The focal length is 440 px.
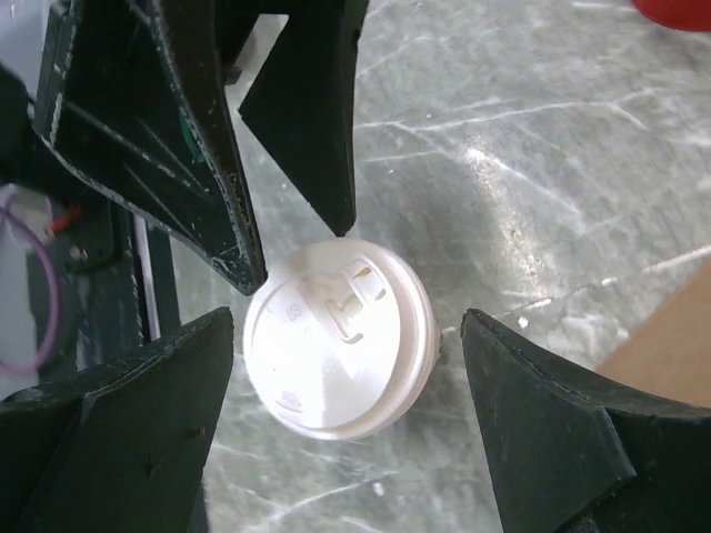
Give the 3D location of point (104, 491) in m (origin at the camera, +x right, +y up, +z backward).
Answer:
(-0.045, -0.040, -0.075)

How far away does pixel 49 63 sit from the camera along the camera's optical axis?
4.76 inches

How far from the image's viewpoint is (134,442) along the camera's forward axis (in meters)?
0.084

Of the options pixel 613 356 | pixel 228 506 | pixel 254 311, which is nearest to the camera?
pixel 254 311

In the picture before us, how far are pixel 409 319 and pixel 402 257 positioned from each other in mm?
134

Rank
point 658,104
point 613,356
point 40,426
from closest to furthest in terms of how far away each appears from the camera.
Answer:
point 40,426
point 613,356
point 658,104

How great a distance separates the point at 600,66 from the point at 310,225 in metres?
0.233

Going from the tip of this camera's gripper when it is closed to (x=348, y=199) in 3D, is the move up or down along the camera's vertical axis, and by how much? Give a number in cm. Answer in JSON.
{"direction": "up", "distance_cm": 4.7}

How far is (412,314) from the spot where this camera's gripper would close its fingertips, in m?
0.043

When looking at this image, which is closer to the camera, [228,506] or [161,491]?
[161,491]

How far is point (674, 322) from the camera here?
0.249m

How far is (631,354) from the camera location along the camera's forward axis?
0.253 metres

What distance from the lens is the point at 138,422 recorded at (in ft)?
0.281

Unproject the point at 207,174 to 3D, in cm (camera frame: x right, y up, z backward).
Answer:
(-4.9, 2.8, -13.6)

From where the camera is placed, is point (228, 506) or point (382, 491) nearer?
point (382, 491)

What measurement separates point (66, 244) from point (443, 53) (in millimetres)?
383

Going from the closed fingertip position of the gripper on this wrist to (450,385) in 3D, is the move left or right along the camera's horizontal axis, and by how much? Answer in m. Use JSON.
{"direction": "right", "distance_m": 0.061}

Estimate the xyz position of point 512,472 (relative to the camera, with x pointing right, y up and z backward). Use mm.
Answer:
(34, -47, -98)

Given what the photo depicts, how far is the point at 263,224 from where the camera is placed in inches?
13.96

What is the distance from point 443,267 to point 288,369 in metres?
0.148

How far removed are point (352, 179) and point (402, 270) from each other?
0.150ft

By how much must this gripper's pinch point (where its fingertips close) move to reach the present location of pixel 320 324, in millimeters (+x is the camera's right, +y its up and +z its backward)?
(-13, -8, -38)

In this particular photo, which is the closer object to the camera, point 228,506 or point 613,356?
point 613,356

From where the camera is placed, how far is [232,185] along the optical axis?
0.135 m

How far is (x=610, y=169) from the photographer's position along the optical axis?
0.278 m

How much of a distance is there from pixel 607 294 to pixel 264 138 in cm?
21.7

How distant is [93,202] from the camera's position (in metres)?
0.412
